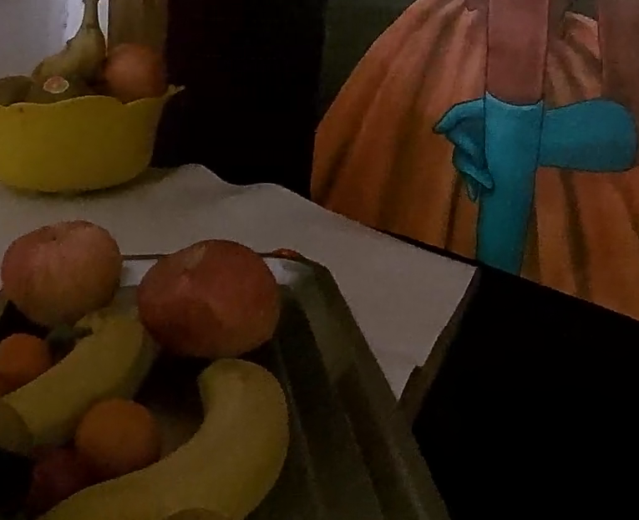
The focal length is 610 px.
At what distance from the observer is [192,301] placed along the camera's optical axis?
28.8 centimetres

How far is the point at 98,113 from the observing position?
1.623 feet

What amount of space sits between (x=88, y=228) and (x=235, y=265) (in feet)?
0.310

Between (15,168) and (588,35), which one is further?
(588,35)

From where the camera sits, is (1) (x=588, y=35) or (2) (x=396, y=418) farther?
(1) (x=588, y=35)

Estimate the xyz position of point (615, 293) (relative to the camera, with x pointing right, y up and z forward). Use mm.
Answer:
(389, -23, 747)

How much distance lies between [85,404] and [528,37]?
679mm

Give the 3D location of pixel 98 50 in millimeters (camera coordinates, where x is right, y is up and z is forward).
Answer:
(-185, 195, 509)

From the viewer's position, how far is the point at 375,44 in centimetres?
77.5

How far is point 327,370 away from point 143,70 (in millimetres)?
342

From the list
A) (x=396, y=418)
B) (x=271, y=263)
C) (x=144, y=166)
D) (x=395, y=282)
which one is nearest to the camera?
(x=396, y=418)

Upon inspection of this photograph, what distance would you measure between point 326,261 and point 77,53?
285mm

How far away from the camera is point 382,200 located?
841 millimetres

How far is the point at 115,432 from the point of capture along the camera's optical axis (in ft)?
0.706

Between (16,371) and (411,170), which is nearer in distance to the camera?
(16,371)

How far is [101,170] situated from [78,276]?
9.92 inches

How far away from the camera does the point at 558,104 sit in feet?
2.332

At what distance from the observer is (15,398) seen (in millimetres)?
217

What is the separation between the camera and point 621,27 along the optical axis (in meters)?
0.650

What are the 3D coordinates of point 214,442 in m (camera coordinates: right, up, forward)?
(-0.037, -0.065, 0.213)

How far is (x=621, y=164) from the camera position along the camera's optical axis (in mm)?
700

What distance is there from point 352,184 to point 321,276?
471mm

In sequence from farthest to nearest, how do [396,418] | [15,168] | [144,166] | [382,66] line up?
[382,66] > [144,166] > [15,168] > [396,418]
